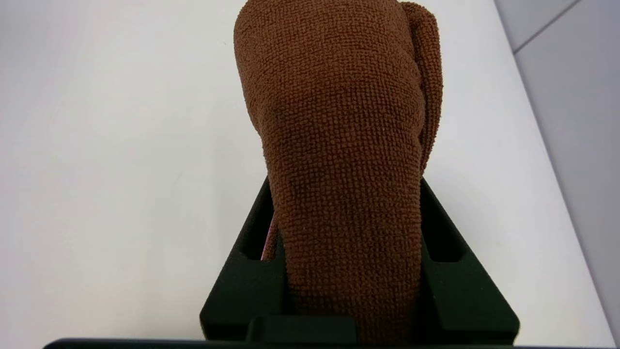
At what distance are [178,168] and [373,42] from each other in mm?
204

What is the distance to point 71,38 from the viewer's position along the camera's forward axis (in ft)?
0.822

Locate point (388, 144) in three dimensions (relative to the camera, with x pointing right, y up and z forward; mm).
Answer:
(17, 7, 69)

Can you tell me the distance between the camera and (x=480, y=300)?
66 mm

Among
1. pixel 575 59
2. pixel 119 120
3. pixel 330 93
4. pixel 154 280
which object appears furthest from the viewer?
pixel 575 59

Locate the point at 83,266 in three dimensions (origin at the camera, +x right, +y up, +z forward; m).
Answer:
(-0.152, -0.059, 0.206)

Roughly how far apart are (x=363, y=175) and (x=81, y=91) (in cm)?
26.3

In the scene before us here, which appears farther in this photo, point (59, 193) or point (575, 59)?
point (575, 59)

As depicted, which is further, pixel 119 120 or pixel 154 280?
pixel 119 120

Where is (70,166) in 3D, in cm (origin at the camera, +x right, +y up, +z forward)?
(-17.2, 0.7, 22.2)

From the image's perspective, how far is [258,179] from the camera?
0.816 feet

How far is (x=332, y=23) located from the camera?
0.237ft

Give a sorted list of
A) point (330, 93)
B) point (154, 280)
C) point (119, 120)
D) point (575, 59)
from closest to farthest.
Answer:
point (330, 93)
point (154, 280)
point (119, 120)
point (575, 59)

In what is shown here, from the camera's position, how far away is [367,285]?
0.069 metres

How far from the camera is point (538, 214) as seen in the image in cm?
30.2

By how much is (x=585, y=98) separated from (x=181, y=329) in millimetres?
391

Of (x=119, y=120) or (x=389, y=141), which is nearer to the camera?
(x=389, y=141)

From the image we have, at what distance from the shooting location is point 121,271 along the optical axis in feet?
0.690

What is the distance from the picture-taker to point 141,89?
0.250 m

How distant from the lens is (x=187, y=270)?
0.218 metres

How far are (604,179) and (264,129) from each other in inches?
13.27

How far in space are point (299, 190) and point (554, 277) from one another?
1.058 ft

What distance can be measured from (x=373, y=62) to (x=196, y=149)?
8.01 inches
